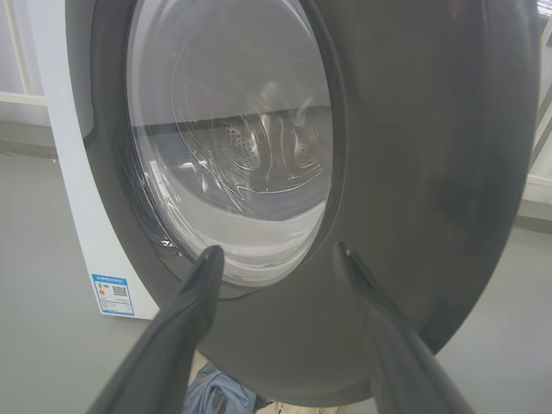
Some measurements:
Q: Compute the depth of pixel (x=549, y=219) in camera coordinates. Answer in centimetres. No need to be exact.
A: From the viewpoint of this photo, pixel (x=549, y=219) is 131 cm away.
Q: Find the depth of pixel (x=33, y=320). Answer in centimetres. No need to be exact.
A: Pixel (x=33, y=320) appears at a camera distance of 59 cm.
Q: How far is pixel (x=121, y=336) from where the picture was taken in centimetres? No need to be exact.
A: From where the picture was taken, pixel (x=121, y=336) is about 58 cm away.
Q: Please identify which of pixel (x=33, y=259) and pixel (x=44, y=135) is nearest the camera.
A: Measured from the camera, the closer of pixel (x=33, y=259) and pixel (x=44, y=135) is pixel (x=33, y=259).
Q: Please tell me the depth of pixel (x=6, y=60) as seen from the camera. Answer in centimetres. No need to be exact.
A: Pixel (x=6, y=60) appears at a camera distance of 124 cm.
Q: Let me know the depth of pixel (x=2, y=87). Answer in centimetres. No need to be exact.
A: Pixel (x=2, y=87) lies at roughly 130 cm from the camera.
